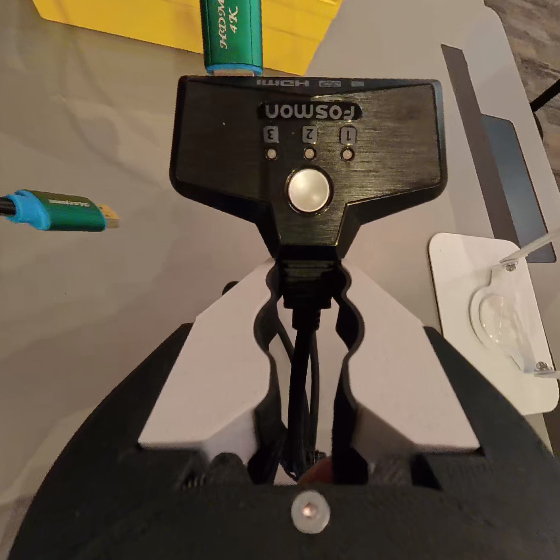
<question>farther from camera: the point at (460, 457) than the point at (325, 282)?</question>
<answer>no</answer>
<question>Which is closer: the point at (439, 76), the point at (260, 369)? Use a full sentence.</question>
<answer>Of the point at (439, 76) and the point at (260, 369), the lower depth value goes to the point at (260, 369).</answer>
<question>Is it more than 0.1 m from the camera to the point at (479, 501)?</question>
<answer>no</answer>
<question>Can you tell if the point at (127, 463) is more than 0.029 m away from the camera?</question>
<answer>yes</answer>
